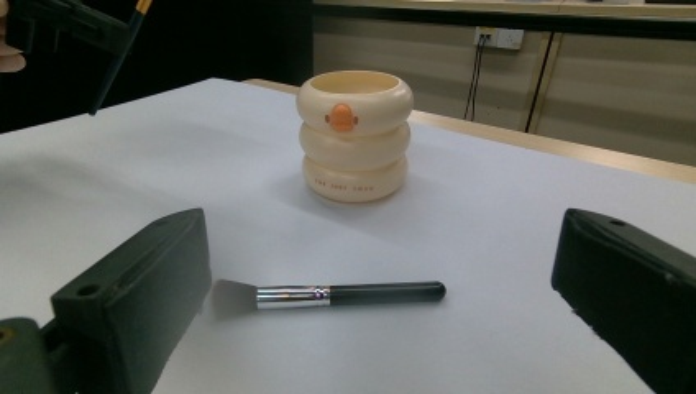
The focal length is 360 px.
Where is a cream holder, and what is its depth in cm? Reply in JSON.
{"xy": [357, 102], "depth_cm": 27.3}
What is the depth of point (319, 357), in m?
0.20
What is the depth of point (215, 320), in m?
0.22
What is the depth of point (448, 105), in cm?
156.5
